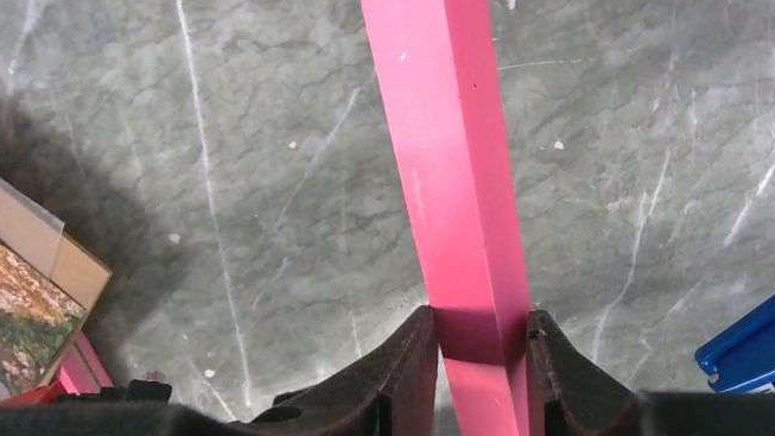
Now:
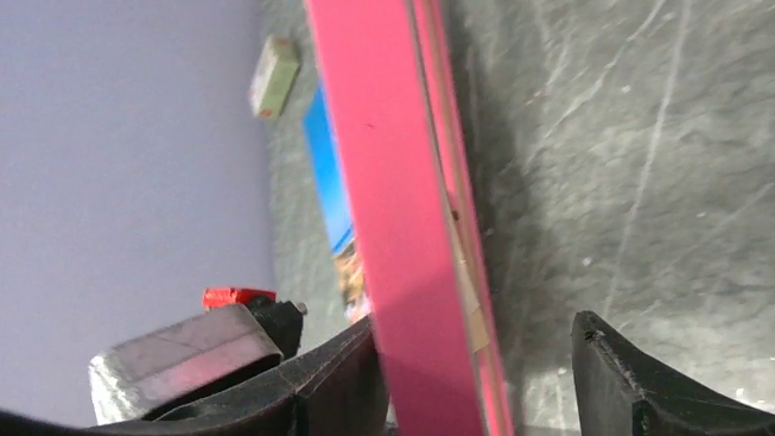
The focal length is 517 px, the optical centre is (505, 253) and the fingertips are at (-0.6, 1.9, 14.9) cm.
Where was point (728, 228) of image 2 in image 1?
[329, 153]
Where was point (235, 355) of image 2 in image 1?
out of view
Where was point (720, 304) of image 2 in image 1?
[355, 243]
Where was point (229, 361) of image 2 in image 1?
out of view
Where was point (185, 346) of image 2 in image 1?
out of view
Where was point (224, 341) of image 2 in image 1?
out of view
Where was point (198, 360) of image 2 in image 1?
out of view
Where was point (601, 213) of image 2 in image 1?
[163, 171]
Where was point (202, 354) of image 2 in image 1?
out of view
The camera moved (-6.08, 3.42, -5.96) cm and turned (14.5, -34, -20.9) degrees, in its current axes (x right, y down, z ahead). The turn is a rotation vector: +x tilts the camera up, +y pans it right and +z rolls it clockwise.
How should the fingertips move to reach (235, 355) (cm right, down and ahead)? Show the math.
Match in image 1: out of view, so can't triangulate
Depth ≈ 14.7 cm
Right of the camera = (x - centre x) · depth / focal length = (235 - 505) · 14.7 / 517 = -7.7 cm
Down from the camera = (y - centre y) · depth / focal length = (355 - 253) · 14.7 / 517 = 2.9 cm
From the fingertips = (right, down, depth) - fingertips = (-7.7, 2.9, 14.7) - (-0.6, 1.9, 14.9) = (-7.1, 1.0, -0.2) cm
Between the fingers? no
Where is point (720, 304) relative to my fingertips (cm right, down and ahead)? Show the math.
Match in image 1: (355, 243)
Lens distortion: small
With the camera's turn undone = (355, 243) rotated by (-14.5, 34, 20.9) degrees = (654, 381)
Shift in y = 381 - 304 = 77 px
Pixels from centre = 381 - 253 = 128 px
Depth = (focal length · move down - pixels from centre · move ahead) / shift = (517 · 3.42 - 128 · (-5.96)) / 77 = (1768.14 - (-762.88)) / 77 = 2531.02 / 77 = 32.9 cm
Right of the camera = (x - centre x) · depth / focal length = (720 - 505) · 32.9 / 517 = 13.7 cm
Down from the camera = (y - centre y) · depth / focal length = (304 - 253) · 32.9 / 517 = 3.2 cm
From the fingertips = (right, down, depth) - fingertips = (13.7, 3.2, 32.9) - (-0.6, 1.9, 14.9) = (14.3, 1.3, 18.0) cm
Between the fingers? no
